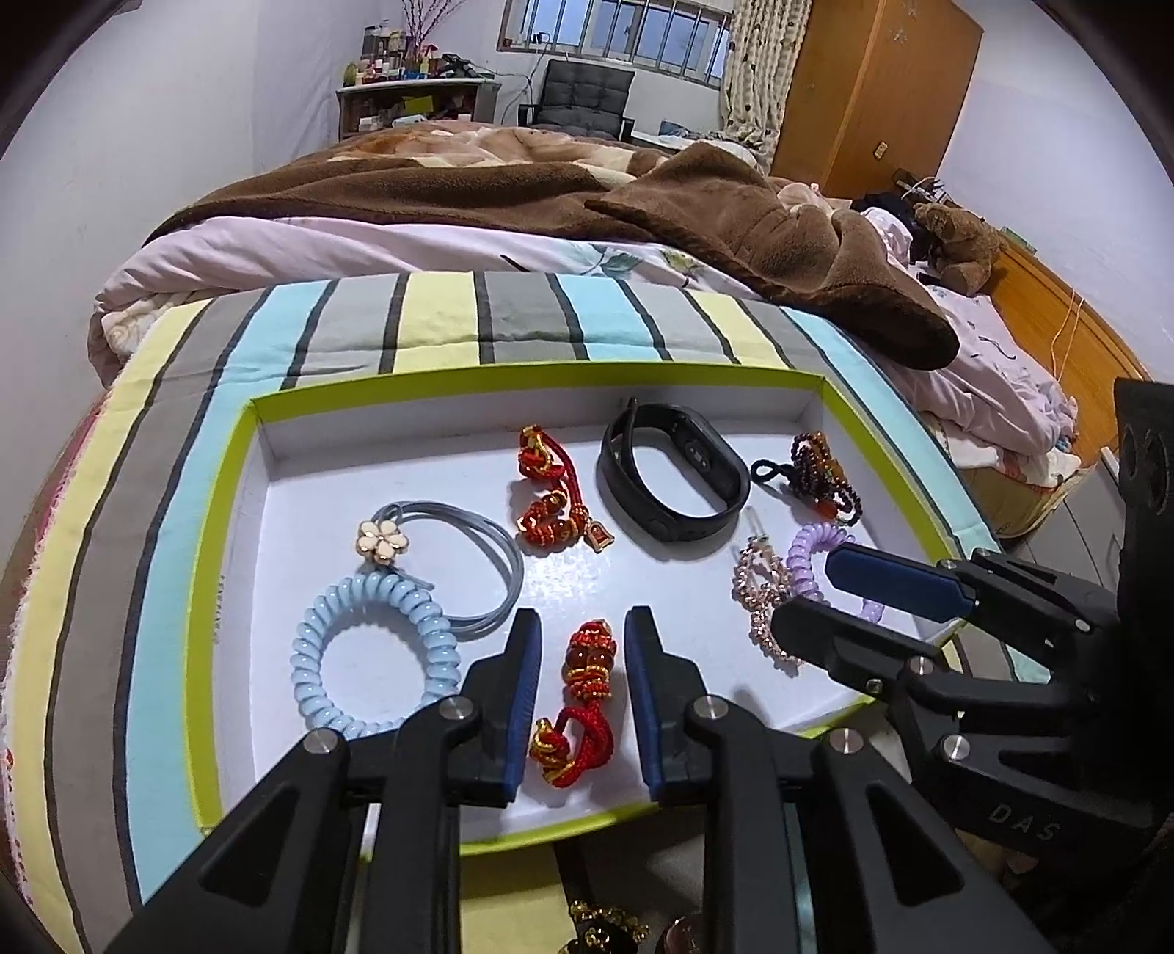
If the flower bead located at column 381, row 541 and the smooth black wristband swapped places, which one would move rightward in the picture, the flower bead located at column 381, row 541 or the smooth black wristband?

the flower bead

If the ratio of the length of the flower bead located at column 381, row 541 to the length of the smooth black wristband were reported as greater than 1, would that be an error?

yes

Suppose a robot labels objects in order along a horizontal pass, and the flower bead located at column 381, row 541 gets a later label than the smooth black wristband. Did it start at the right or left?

right

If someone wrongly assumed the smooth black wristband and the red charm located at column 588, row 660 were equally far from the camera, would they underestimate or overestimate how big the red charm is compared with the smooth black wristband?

overestimate

